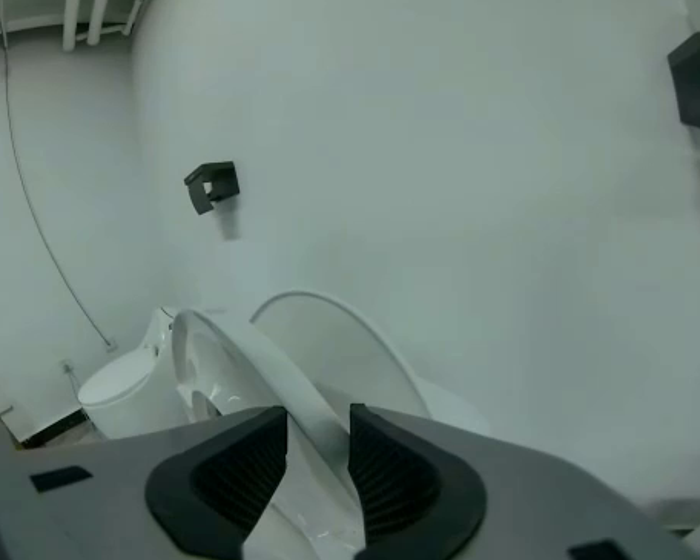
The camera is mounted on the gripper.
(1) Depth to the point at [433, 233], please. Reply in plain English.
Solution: The camera is 38.5 cm from the point at [433, 233].
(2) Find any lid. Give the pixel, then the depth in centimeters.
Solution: [347, 336], 18.9 cm
